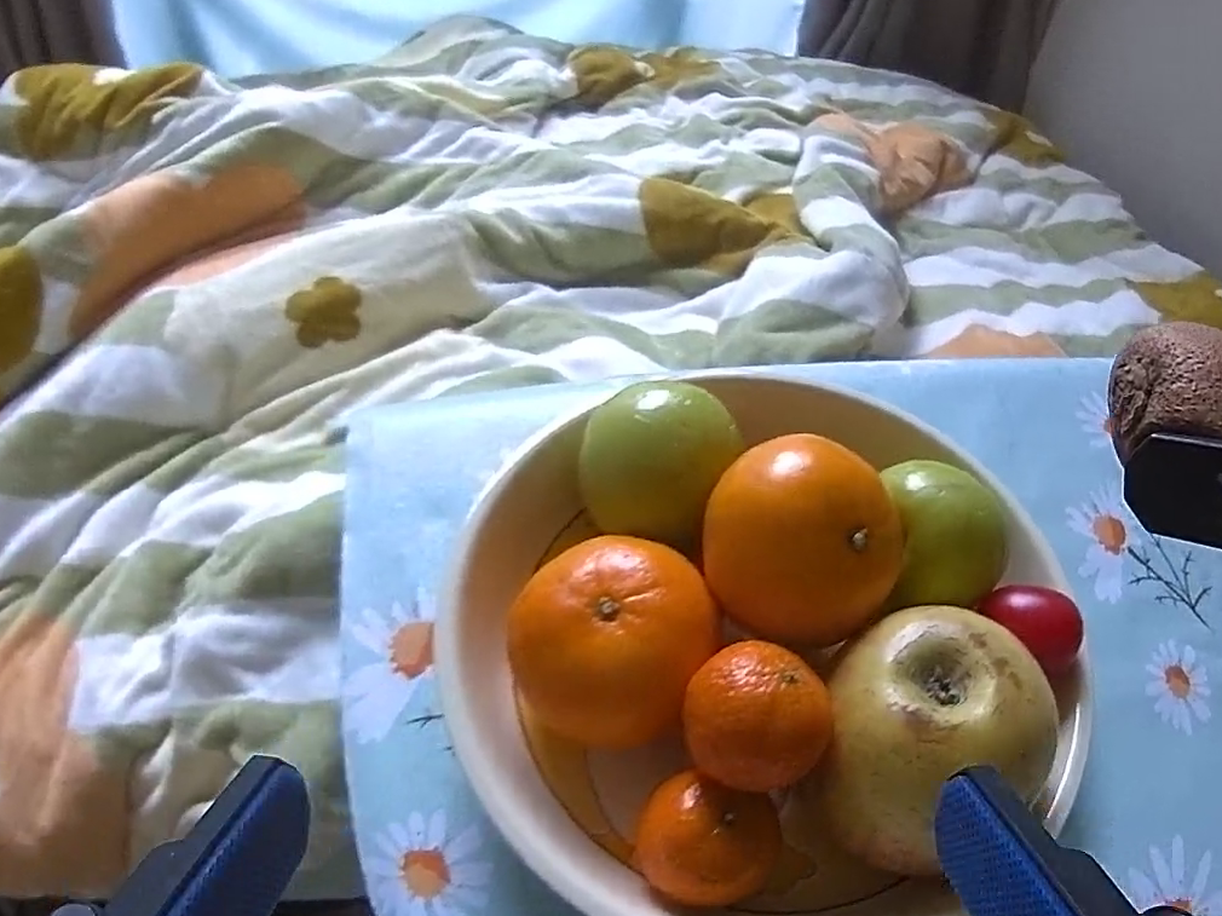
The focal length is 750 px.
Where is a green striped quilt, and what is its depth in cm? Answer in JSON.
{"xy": [266, 322], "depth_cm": 54.4}
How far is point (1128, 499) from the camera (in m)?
0.120
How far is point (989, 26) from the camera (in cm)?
107.1
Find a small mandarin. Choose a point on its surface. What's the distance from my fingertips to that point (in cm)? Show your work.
Where the fingertips would meet: at (624, 747), depth ≈ 13.1 cm
Small mandarin: at (756, 700), depth ≈ 16.5 cm
Ahead = object depth - fingertip depth = 16.5 - 13.1 = 3.4 cm
Right of the fingertips ≈ 3.0 cm
Down from the fingertips ≈ -0.1 cm
Total distance = √(ahead² + right² + down²) = √(3.4² + 3.0² + (-0.1)²) = 4.5 cm
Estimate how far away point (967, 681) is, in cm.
16.5
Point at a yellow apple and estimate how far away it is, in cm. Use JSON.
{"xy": [933, 720], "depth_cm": 15.9}
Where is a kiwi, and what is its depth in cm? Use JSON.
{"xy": [1198, 399], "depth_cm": 10.6}
